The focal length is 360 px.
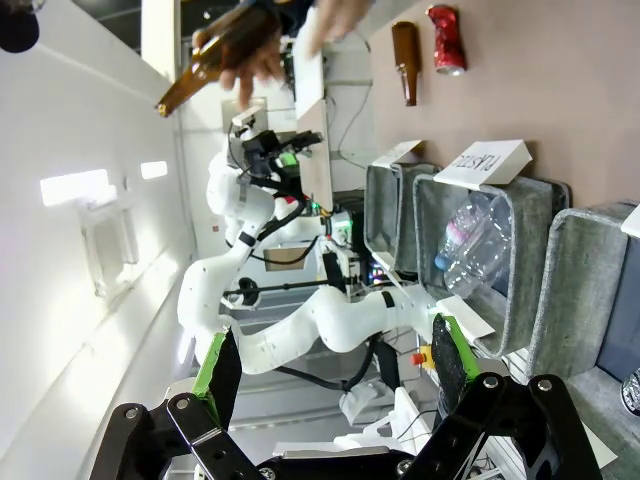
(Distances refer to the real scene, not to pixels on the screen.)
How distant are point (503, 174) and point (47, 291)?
230.7 centimetres

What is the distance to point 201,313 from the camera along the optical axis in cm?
81.7

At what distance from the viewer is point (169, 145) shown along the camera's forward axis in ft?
14.620

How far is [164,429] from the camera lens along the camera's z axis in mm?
87

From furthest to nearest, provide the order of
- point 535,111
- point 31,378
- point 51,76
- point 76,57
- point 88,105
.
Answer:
point 88,105
point 76,57
point 51,76
point 31,378
point 535,111

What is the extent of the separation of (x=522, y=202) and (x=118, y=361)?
2925 mm

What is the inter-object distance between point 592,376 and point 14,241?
229.6 cm

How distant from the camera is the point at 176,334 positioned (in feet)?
13.069

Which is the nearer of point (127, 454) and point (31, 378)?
point (127, 454)

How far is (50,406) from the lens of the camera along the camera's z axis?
1507 millimetres

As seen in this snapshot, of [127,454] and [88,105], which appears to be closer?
[127,454]

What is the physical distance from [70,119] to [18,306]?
4.685 ft

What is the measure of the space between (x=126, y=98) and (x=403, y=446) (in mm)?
3744

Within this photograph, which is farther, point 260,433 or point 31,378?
point 260,433

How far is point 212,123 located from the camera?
5.225 m

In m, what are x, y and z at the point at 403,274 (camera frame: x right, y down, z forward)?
(0.184, 0.062, 0.790)

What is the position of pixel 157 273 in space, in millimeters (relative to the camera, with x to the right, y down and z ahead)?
(-1750, 293, 3647)

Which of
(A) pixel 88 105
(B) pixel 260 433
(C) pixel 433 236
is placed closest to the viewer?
(C) pixel 433 236

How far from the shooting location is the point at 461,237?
1.838 ft

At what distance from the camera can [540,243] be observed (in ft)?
1.232

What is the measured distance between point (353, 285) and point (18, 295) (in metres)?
1.867

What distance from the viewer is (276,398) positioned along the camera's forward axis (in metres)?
3.867

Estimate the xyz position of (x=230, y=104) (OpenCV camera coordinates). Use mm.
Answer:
(-1384, -2188, 5219)
